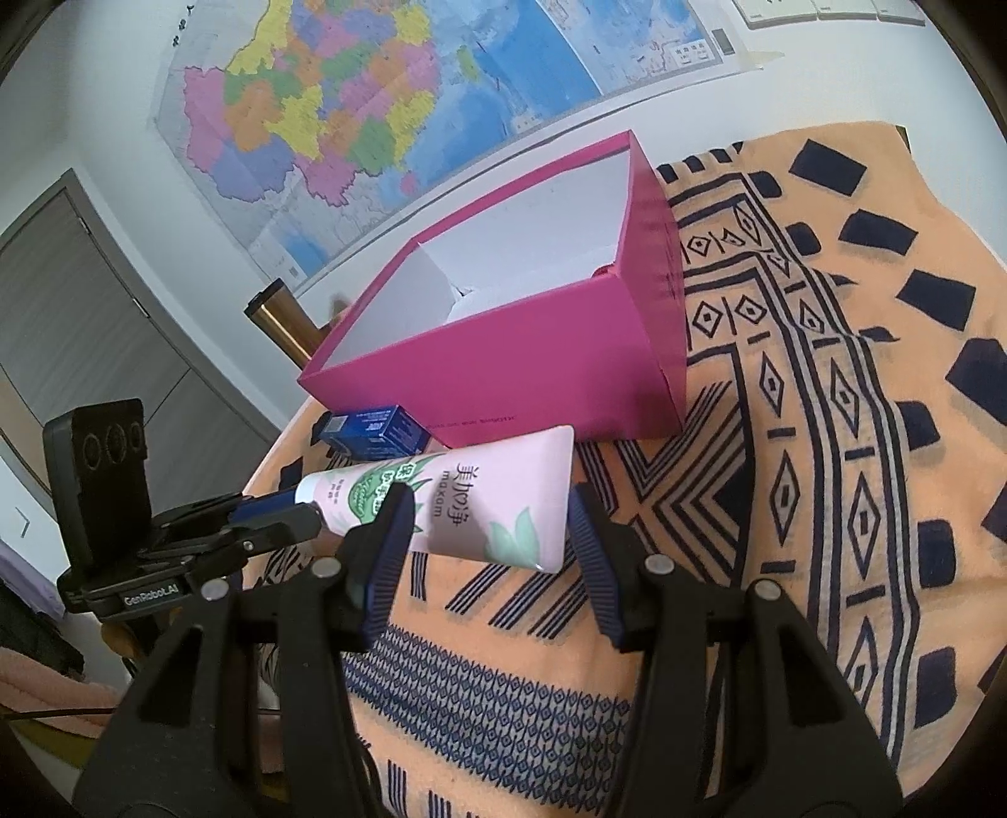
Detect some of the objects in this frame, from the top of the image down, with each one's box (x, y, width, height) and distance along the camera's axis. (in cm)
- pink box: [299, 132, 387, 315], 15.2 cm
- gold tumbler: [245, 279, 84, 90], 52.7 cm
- small blue box: [319, 405, 111, 56], 25.9 cm

